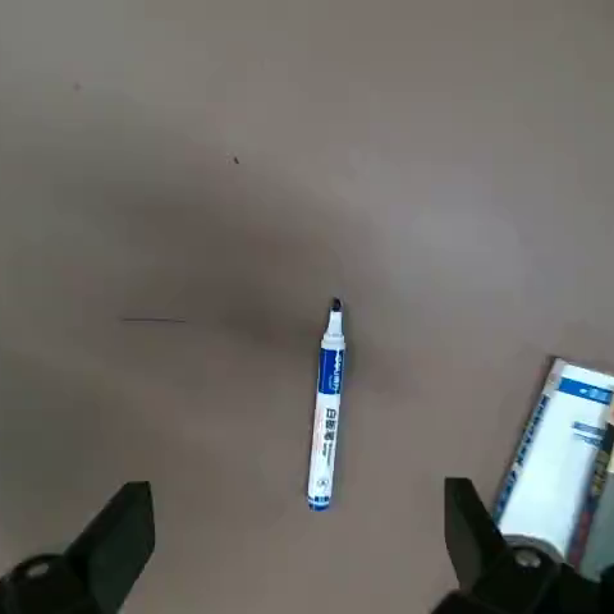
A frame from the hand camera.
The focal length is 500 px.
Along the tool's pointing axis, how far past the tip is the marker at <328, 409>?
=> About 15.1 cm.
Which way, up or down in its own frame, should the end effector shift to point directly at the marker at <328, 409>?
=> The gripper should go down.
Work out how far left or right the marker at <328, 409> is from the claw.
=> Just about 0.7 cm right.
